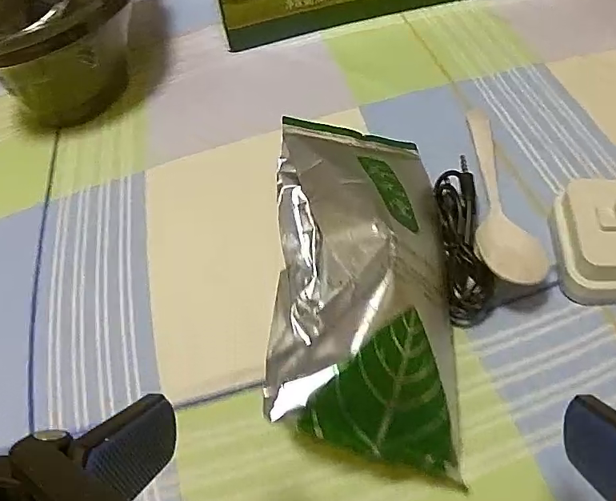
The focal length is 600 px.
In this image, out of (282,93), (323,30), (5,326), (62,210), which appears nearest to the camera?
(5,326)

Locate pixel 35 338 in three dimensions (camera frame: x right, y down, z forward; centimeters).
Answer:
(-14.8, 4.6, 29.7)

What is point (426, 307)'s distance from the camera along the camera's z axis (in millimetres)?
239

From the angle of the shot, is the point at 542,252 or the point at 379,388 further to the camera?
the point at 542,252

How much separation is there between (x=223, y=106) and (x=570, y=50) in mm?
260

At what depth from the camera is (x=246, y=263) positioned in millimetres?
310

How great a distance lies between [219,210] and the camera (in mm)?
338

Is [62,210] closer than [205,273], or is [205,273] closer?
[205,273]

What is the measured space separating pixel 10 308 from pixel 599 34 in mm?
463

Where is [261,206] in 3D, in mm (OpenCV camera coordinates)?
(-27, -25, 336)

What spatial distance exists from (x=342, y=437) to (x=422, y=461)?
0.109 ft

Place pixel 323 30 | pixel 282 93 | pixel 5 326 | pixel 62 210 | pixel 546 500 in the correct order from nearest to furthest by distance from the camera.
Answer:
1. pixel 546 500
2. pixel 5 326
3. pixel 62 210
4. pixel 282 93
5. pixel 323 30

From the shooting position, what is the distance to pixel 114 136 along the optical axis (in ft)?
1.311

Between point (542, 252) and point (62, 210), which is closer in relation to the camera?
point (542, 252)

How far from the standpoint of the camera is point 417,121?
36.6cm

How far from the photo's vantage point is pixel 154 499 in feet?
0.766

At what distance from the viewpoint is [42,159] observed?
1.298 feet

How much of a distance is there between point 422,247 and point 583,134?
0.165m

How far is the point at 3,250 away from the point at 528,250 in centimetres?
30.5

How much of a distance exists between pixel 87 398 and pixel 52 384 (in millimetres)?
24

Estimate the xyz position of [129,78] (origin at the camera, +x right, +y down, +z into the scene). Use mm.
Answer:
(-144, -136, 448)

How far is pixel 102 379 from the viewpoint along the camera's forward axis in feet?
0.904

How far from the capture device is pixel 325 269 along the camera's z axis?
25.0 centimetres
